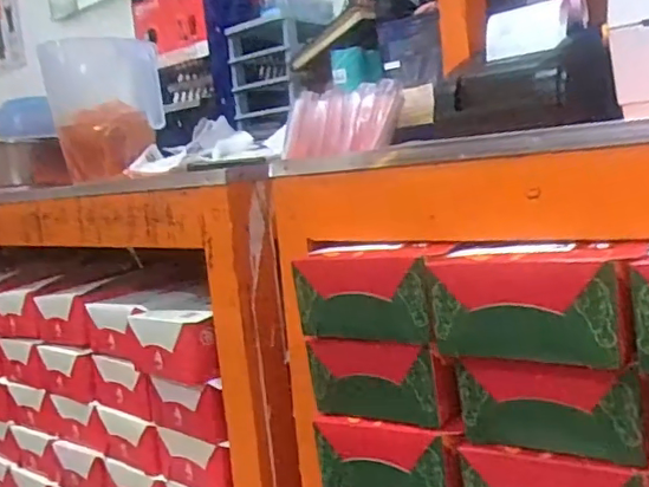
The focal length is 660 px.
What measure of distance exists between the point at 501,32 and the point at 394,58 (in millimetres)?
217

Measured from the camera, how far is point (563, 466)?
408 millimetres

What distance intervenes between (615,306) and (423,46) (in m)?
0.593

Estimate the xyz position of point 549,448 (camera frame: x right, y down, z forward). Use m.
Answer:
(0.138, 0.127, 0.419)

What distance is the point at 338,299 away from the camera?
0.485 m

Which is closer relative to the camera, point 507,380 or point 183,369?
point 507,380

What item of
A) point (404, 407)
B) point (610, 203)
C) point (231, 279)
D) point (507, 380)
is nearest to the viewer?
point (610, 203)

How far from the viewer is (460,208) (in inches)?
17.43

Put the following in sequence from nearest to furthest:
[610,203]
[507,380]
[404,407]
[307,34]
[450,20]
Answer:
1. [610,203]
2. [507,380]
3. [404,407]
4. [450,20]
5. [307,34]

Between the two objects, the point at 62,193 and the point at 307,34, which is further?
the point at 307,34

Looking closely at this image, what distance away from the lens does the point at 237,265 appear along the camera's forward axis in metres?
0.603

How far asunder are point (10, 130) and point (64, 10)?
1.507 ft

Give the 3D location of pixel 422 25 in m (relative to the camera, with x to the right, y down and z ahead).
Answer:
(0.128, -0.285, 0.877)

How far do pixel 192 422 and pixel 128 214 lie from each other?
225 mm

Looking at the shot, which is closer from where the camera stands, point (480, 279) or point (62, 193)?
point (480, 279)

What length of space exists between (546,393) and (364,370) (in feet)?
0.426

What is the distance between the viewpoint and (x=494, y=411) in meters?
0.434

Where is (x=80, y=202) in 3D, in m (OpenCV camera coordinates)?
(-0.282, -0.047, 0.750)

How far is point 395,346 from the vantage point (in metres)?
0.468

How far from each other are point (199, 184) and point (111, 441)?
372 mm

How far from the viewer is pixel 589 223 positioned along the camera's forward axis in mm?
392

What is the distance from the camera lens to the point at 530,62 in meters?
0.613

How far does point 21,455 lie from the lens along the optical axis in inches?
38.01
